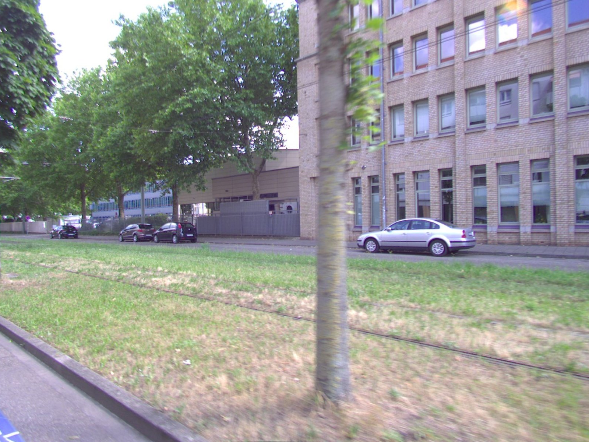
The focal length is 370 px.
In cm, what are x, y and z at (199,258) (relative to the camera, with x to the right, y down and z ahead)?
(-373, 141, 1419)

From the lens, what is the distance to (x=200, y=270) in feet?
34.3

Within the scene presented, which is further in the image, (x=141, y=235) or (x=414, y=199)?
(x=141, y=235)

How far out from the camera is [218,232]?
28923mm

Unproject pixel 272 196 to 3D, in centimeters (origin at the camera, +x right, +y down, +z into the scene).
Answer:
(-174, -188, 2933)

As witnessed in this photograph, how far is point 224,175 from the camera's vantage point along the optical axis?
130 feet

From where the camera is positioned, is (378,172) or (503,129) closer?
(503,129)

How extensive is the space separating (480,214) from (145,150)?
19.0 m

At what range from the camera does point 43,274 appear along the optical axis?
10.4m

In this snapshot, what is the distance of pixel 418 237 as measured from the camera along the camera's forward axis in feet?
47.4

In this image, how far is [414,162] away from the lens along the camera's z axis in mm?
19134

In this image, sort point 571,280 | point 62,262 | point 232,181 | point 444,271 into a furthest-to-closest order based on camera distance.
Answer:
1. point 232,181
2. point 62,262
3. point 444,271
4. point 571,280

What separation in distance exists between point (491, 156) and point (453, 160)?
1591 mm

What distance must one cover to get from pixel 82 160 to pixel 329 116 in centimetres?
3972

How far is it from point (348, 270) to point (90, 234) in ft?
140

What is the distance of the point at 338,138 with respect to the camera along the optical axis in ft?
7.57

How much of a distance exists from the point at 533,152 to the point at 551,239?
360cm

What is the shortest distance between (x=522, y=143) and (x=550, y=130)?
103cm

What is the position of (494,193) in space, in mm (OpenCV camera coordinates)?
(8916, -1184, 16974)

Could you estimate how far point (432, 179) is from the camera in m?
18.6

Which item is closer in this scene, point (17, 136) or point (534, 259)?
point (17, 136)

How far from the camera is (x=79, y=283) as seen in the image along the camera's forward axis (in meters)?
8.62

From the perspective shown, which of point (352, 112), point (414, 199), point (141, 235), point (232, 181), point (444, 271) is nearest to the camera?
point (352, 112)
